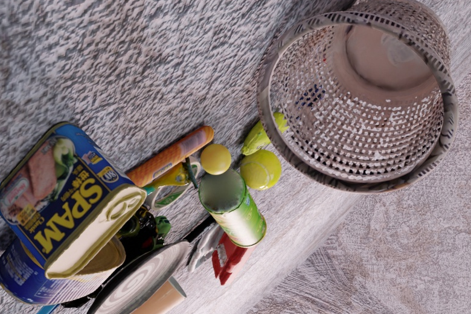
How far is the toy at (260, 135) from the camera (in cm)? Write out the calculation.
Edge pixels: (241, 149), (287, 121)
True span across the line of sight ≈ 7.9 cm
Span in pixels = √((287 - 241)² + (149 - 121)²) = 54 px
Focal length ≈ 550 px
Distance from the camera = focal length · true span / span in pixels = 550 · 7.9 / 54 = 80.5 cm
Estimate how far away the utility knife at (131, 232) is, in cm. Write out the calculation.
Edge pixels: (141, 206), (128, 262)
True span across the line of sight ≈ 7.9 cm
Span in pixels = √((141 - 128)² + (262 - 206)²) = 57 px
Distance from the camera = focal length · true span / span in pixels = 550 · 7.9 / 57 = 76.2 cm
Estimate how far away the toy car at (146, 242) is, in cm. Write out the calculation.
Edge pixels: (123, 246), (170, 223)
True span across the line of sight ≈ 6.9 cm
Span in pixels = √((170 - 123)² + (246 - 223)²) = 52 px
Distance from the camera = focal length · true span / span in pixels = 550 · 6.9 / 52 = 73.0 cm
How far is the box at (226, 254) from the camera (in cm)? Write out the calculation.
Edge pixels: (217, 223), (191, 272)
True span across the line of sight ≈ 10.8 cm
Span in pixels = √((217 - 191)² + (272 - 223)²) = 55 px
Distance from the camera = focal length · true span / span in pixels = 550 · 10.8 / 55 = 108.0 cm
